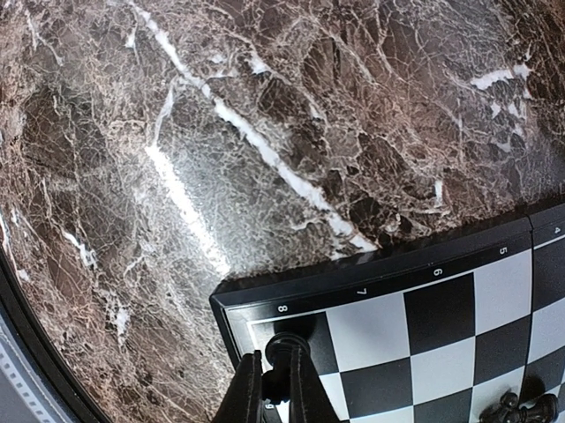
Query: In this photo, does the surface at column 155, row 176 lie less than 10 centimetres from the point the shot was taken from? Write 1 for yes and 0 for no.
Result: 0
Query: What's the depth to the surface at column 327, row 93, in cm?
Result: 11.8 centimetres
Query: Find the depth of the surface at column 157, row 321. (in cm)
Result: 14.5 centimetres
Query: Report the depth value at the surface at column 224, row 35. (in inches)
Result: 4.7 inches
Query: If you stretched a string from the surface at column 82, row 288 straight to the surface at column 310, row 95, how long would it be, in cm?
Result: 16.3 centimetres
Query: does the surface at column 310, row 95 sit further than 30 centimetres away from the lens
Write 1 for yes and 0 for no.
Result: 0
